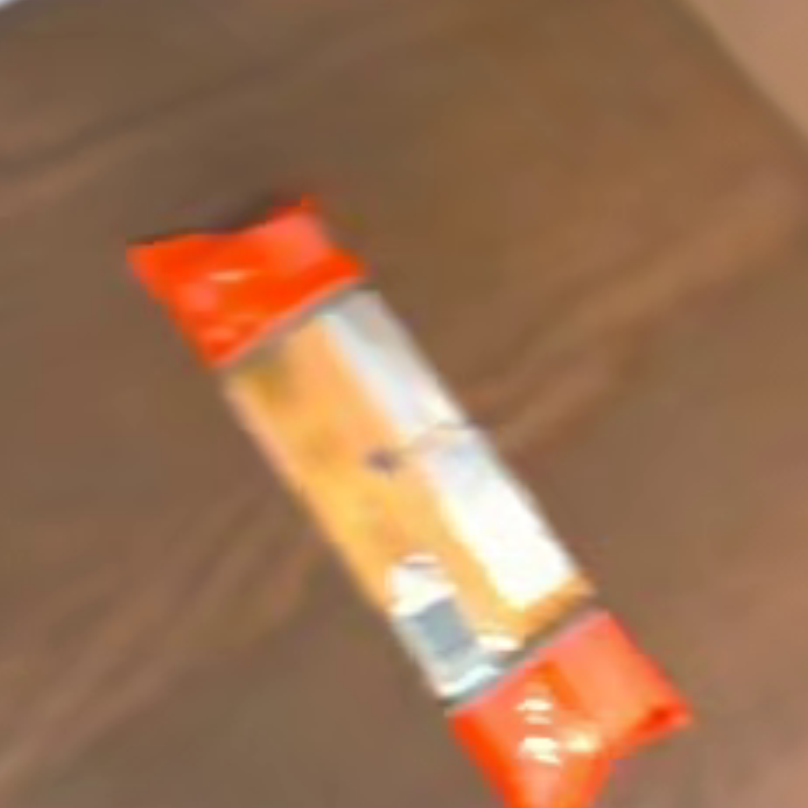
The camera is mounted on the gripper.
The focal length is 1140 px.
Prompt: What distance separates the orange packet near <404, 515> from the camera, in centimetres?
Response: About 50.4cm

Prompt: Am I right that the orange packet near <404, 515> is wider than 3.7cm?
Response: Yes

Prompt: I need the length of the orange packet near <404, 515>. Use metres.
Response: About 0.301m

